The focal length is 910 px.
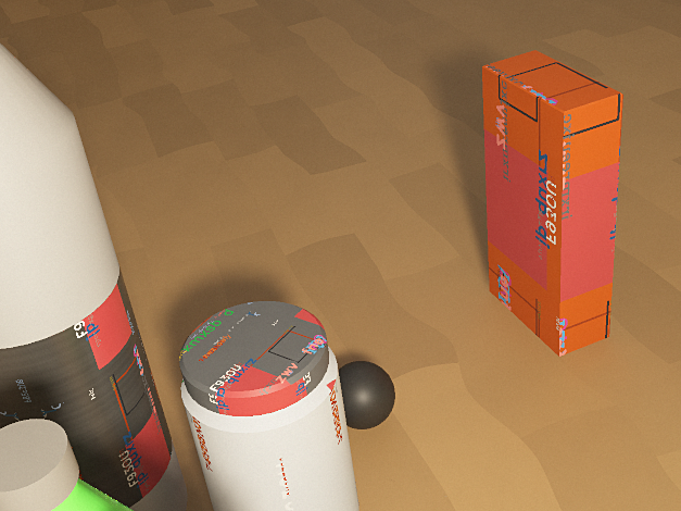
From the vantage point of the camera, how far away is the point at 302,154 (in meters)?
0.845

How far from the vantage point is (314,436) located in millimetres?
414

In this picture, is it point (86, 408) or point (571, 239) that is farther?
point (571, 239)

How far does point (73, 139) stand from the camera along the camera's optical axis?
0.378 meters

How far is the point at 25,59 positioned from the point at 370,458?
860 millimetres

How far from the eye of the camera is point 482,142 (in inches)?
32.36

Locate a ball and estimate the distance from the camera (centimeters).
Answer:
(366,394), 51.6 centimeters

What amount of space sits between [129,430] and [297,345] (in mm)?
97

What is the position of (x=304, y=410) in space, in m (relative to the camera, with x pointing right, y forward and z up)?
(-0.016, 0.405, -0.069)

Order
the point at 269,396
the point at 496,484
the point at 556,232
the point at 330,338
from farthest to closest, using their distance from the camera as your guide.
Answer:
the point at 330,338 > the point at 556,232 > the point at 496,484 > the point at 269,396

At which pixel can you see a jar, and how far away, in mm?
(269, 420), 401 mm

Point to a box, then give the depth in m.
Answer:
(552, 196), 0.519 m

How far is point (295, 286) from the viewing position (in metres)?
0.670

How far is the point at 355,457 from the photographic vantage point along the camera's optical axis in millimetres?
522

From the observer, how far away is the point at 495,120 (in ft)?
1.808

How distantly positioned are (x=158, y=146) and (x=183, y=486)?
0.472 m

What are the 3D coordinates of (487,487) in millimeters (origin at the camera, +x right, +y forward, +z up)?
(79, 493, -125)

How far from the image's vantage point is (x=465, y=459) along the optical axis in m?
0.512

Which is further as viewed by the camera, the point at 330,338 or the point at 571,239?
the point at 330,338

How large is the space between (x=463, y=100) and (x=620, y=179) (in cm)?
21.1
